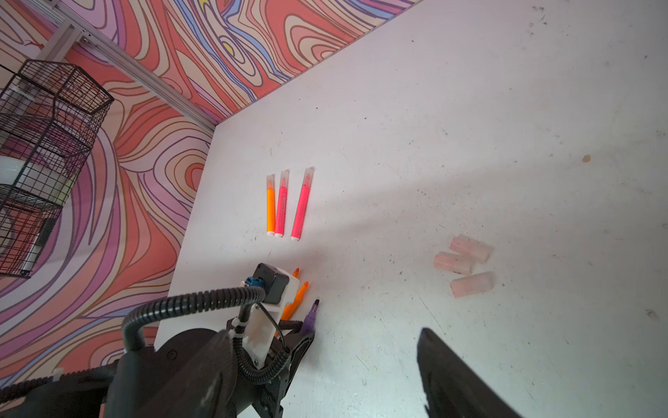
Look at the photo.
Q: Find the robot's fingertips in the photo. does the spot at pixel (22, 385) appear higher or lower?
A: In the photo, the spot at pixel (22, 385) appears lower than the robot's fingertips.
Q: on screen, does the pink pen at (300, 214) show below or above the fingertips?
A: The pink pen at (300, 214) appears above the fingertips in the picture.
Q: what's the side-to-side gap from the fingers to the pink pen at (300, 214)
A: To line the gripper up with the pink pen at (300, 214), it needs to move 4.5 centimetres to the left.
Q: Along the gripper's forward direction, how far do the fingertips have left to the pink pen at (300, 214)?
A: Along where the gripper points, the separation between its tips and the pink pen at (300, 214) is 32.2 centimetres.
